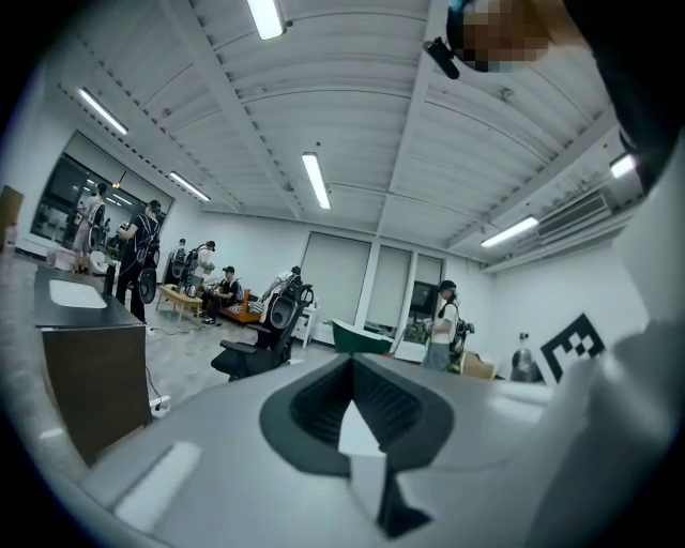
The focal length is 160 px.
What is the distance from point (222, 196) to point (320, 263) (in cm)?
289.2

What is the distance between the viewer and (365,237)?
372.2cm

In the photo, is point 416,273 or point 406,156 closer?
point 406,156

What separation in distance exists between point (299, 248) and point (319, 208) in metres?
1.074

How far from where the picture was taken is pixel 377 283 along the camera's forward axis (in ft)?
11.630

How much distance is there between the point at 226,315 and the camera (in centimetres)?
303.1

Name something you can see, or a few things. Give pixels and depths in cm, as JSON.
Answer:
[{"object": "office chair", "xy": [252, 348], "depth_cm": 89.4}]

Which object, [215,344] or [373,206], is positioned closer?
[215,344]

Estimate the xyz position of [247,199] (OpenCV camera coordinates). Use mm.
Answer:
(-2373, -1817, 3379)

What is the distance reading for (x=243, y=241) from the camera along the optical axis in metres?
3.806

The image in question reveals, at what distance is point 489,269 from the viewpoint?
9.993 feet

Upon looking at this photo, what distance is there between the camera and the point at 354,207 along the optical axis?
297.4 centimetres

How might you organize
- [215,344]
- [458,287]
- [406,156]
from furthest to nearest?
[458,287] → [215,344] → [406,156]

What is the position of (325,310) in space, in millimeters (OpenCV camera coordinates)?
(-423, 829, 3506)

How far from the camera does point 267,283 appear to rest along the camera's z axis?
359.8 centimetres

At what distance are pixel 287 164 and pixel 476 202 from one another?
293.1cm

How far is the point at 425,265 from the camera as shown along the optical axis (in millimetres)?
3562

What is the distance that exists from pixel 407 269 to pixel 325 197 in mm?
2377
